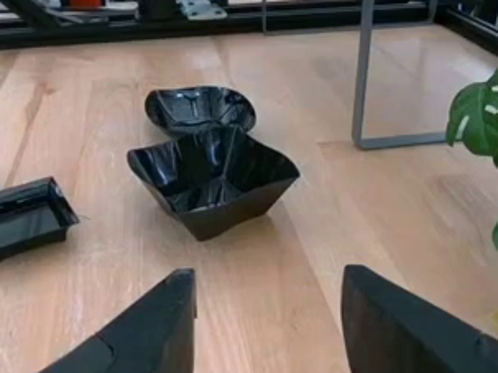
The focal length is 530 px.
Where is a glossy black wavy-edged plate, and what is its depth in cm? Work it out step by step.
Position in the image: (189, 110)
Edges: (149, 114), (252, 106)
Size in the image = √((252 − 149)² + (114 − 106)²) = 103 px
True size ≈ 8.7 cm
Depth = focal length × true size ÷ size in the image = 530 × 8.7 ÷ 103 = 44.8 cm
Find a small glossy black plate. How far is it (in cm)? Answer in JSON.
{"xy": [216, 176], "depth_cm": 37.1}
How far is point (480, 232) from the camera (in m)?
0.325
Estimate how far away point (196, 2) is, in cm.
69.7
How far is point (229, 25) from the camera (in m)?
0.673
